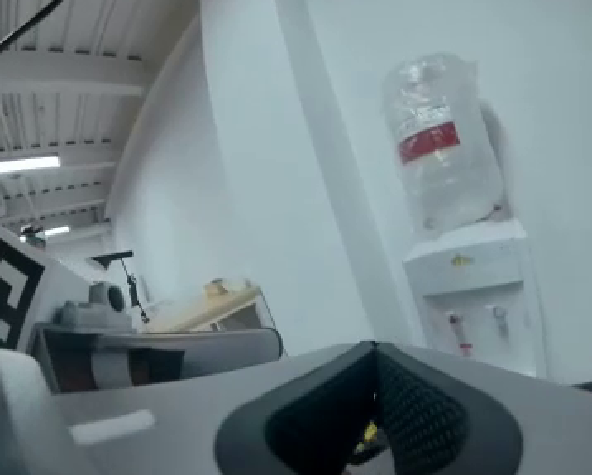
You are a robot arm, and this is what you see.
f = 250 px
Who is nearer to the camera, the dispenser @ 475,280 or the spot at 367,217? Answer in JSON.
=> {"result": "dispenser @ 475,280"}
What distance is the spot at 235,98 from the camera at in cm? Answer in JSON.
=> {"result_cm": 104.0}
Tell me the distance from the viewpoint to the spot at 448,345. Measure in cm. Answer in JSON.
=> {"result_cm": 55.9}
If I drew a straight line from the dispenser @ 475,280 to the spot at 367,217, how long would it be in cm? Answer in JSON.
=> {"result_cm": 52.2}
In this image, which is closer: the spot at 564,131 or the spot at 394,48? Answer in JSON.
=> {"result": "spot at 564,131"}
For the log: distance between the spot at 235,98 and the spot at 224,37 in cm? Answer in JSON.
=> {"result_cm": 36.6}
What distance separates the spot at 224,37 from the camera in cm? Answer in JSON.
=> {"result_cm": 104.6}
